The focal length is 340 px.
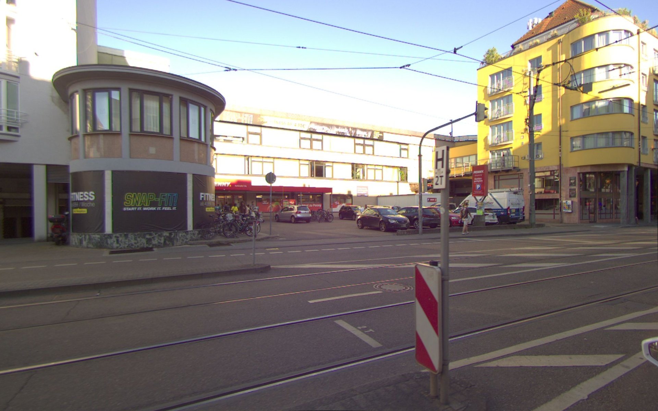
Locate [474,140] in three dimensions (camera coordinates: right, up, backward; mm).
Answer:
(16636, 7524, -39145)

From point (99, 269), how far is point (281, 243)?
689cm

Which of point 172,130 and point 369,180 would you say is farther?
point 369,180

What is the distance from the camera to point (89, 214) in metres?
13.1

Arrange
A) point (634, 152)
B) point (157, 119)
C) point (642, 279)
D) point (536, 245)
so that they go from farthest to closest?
point (634, 152) > point (157, 119) > point (536, 245) > point (642, 279)

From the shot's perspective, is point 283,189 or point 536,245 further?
point 283,189

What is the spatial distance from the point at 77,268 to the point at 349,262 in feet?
23.2

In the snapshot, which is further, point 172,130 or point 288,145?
point 288,145

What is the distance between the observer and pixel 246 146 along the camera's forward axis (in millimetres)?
33387

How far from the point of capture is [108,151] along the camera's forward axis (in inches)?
511

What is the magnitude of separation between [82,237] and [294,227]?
1132 centimetres

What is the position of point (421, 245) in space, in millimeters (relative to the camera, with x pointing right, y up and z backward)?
(3666, -1445, -13706)

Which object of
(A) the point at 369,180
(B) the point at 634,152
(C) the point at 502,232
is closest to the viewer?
(C) the point at 502,232

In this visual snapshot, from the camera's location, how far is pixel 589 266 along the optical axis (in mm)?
8491

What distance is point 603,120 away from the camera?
28.6 metres

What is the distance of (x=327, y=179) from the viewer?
125ft

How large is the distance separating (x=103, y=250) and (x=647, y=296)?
50.6 ft

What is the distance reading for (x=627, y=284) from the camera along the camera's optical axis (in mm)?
6553

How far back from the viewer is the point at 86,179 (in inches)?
515

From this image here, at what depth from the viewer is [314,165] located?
1786 inches

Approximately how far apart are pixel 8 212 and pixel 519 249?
1234 inches

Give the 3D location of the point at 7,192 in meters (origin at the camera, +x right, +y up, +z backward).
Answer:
(-19.36, 0.86, -20.14)

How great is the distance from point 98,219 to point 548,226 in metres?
25.8
